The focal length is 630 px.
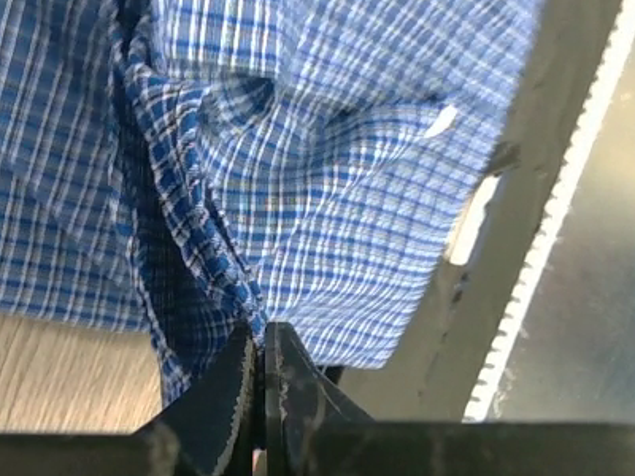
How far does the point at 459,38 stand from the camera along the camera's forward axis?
0.763 feet

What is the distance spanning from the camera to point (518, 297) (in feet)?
1.259

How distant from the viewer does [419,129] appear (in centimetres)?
22.7

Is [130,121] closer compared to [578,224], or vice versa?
[130,121]

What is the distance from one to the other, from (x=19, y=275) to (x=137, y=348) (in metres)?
0.059

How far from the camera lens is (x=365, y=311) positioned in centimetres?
26.8

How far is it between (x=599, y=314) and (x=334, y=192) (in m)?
0.312

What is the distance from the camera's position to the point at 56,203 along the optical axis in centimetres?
20.2

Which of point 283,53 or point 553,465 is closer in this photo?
point 553,465

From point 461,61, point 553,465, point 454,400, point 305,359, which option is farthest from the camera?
point 454,400

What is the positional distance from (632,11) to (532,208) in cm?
13.8

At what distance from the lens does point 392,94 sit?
225 mm

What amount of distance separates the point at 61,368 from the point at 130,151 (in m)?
0.115

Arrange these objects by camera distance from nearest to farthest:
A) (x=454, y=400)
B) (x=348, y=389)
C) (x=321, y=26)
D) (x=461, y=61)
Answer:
(x=321, y=26) < (x=461, y=61) < (x=348, y=389) < (x=454, y=400)

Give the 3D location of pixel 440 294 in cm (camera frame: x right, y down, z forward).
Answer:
(6.6, 3.1, 34.4)

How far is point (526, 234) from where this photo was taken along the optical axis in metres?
0.375

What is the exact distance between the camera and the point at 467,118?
0.249 metres

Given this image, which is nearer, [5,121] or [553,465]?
[553,465]

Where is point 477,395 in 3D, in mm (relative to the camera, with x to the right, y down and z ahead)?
(95, 95, 378)

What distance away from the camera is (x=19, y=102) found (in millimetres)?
187

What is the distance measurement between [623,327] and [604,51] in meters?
0.204

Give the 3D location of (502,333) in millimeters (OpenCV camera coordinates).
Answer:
(111, 58, 381)

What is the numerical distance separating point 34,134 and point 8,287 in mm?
54
